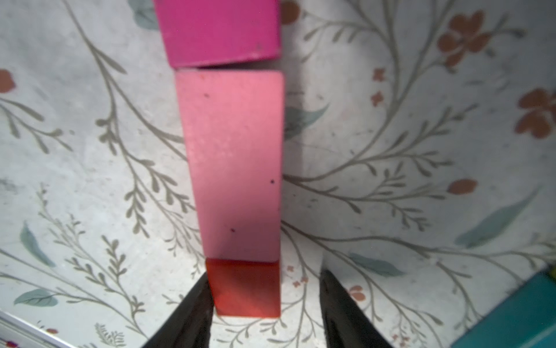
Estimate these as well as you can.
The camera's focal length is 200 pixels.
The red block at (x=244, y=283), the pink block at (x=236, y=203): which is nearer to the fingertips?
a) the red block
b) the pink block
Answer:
a) the red block
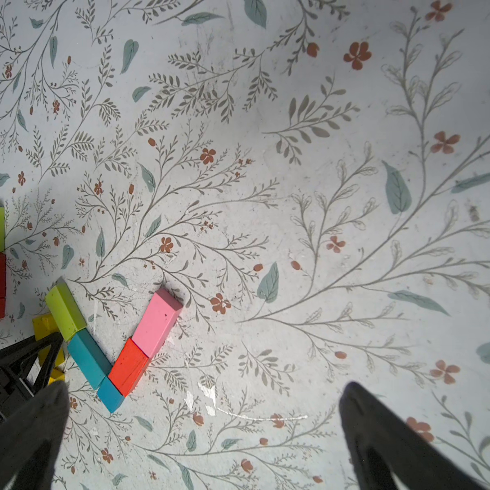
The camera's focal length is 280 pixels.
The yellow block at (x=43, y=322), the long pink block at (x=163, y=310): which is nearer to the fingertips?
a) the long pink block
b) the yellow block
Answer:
a) the long pink block
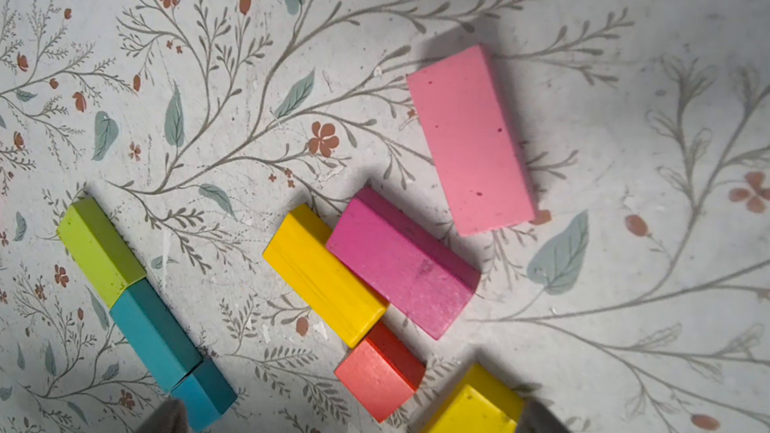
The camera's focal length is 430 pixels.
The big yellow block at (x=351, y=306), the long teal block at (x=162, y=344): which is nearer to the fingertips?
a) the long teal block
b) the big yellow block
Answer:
b) the big yellow block
